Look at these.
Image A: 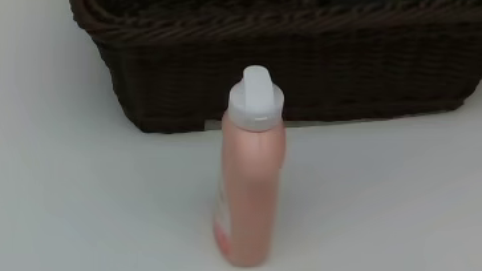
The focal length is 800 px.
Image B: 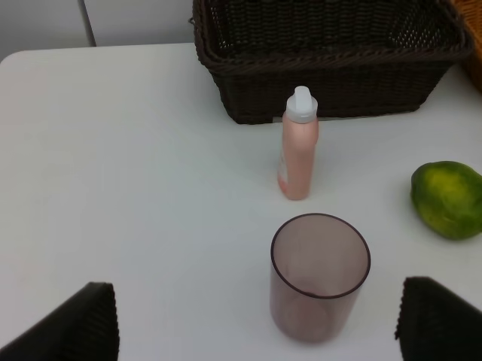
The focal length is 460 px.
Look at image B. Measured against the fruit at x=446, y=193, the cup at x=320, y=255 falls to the left in the image.
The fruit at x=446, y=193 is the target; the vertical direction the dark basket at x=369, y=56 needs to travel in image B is down.
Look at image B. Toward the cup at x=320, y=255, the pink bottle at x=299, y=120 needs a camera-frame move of 1 cm to the right, 11 cm down and 4 cm back.
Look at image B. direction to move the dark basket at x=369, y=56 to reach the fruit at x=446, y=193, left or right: right
